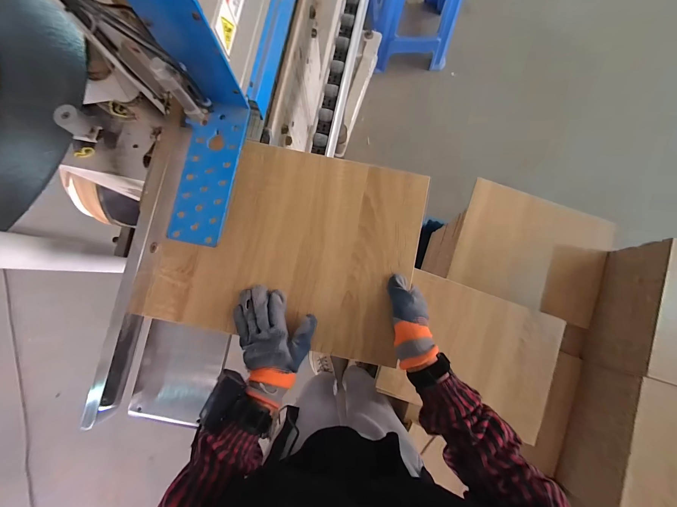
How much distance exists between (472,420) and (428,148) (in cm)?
131.4

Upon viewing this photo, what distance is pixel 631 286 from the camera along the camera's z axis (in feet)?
2.416

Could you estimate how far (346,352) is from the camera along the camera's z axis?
467 mm

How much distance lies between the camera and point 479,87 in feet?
4.186

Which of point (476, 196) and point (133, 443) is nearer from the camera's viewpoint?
point (476, 196)

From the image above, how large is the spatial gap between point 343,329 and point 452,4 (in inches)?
54.24

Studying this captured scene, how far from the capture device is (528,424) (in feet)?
2.354

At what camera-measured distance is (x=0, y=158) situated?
0.509 meters

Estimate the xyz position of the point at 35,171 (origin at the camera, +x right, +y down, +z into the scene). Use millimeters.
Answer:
(-543, -147, 512)

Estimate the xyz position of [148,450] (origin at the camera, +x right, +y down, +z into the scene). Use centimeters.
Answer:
(-79.2, 81.9, 118.8)

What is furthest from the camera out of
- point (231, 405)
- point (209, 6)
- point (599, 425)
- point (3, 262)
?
point (599, 425)

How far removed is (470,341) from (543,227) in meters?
0.413

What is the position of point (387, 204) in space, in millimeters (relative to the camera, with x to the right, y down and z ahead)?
(84, -85, 496)

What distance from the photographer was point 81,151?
80.0 centimetres

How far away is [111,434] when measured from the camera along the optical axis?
1223 mm

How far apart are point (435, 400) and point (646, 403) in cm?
73.6

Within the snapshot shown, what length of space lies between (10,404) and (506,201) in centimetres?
210.3

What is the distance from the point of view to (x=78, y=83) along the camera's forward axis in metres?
0.532

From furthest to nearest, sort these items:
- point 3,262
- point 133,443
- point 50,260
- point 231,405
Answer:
point 133,443
point 50,260
point 3,262
point 231,405

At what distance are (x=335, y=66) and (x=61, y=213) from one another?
1.166 metres

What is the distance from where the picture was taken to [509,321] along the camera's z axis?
75.4cm

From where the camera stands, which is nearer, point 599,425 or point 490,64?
point 599,425

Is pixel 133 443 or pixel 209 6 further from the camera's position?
pixel 133 443
